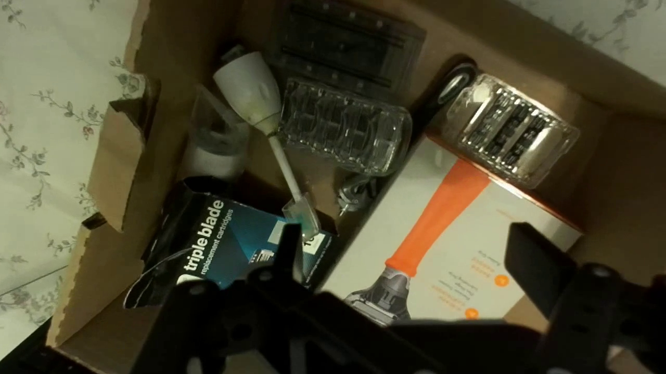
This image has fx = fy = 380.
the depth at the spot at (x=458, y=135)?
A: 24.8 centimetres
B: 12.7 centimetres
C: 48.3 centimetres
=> A
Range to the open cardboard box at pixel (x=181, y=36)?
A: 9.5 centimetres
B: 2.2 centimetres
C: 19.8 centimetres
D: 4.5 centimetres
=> C
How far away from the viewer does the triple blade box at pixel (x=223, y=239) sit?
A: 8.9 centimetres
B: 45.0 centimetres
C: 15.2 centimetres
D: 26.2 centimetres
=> D
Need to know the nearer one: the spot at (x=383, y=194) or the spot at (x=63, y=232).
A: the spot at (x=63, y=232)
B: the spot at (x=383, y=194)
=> B
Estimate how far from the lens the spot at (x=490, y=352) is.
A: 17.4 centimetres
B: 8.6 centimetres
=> B
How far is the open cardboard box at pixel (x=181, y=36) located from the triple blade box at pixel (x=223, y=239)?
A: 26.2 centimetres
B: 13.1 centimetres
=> B
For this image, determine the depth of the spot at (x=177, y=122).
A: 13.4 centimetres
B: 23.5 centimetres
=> B
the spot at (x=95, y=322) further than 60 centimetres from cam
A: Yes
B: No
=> B
